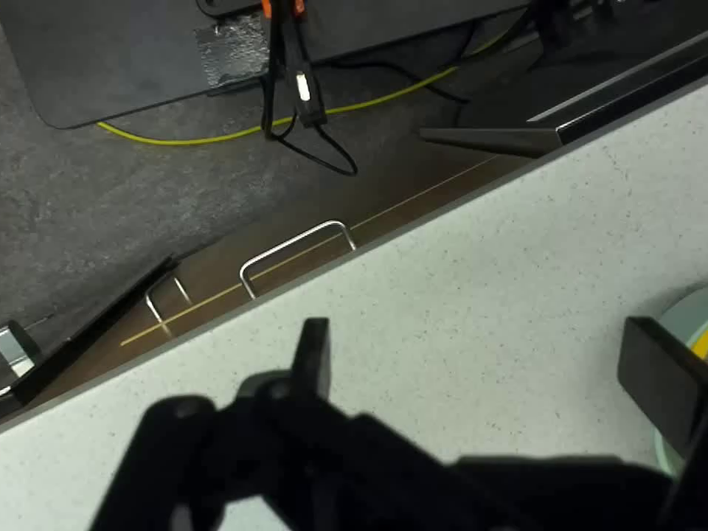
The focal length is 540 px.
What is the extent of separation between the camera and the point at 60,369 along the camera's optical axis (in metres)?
0.638

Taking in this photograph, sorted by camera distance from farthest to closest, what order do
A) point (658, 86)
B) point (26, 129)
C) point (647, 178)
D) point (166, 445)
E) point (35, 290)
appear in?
point (35, 290) > point (26, 129) > point (658, 86) > point (647, 178) > point (166, 445)

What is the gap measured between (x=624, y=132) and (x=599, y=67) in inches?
10.00

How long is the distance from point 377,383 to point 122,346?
31.8cm

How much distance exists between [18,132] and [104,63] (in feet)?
3.499

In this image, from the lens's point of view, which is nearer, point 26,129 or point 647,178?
point 647,178

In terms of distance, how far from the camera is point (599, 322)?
0.400 m

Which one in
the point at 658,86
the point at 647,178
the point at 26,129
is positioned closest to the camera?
the point at 647,178

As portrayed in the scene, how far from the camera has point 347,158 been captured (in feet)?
4.288

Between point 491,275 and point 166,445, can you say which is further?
point 491,275

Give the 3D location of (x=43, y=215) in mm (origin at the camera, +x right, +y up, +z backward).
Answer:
(-751, 120, -1329)

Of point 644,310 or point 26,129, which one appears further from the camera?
point 26,129

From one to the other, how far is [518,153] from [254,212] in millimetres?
913

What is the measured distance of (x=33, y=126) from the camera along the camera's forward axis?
1278mm

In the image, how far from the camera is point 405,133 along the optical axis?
1303 millimetres

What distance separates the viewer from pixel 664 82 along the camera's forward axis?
1.365 ft

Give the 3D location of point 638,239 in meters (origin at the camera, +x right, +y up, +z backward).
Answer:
(0.206, 0.019, -0.386)

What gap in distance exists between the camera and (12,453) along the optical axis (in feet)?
1.341

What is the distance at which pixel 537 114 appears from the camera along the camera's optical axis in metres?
0.546

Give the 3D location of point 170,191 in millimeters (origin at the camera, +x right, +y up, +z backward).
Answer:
(-443, 179, -1323)

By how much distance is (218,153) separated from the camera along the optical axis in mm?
1305

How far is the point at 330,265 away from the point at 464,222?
10.1 centimetres

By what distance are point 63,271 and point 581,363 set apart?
4.295ft
